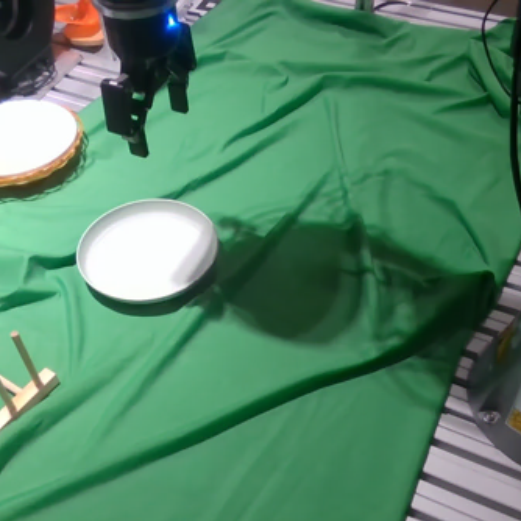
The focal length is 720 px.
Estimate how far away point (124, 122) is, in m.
0.75
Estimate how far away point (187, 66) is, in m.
0.83
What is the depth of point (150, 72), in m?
0.76
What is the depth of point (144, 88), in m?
0.76
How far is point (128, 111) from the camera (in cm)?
74.5
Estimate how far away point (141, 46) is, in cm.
71.8
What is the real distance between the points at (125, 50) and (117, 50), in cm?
1.1
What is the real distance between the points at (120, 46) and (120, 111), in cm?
6.4
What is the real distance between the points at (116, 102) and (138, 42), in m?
0.06
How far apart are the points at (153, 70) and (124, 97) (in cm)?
5.2
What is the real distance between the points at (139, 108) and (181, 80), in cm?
8.3
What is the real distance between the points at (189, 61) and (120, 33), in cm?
12.8
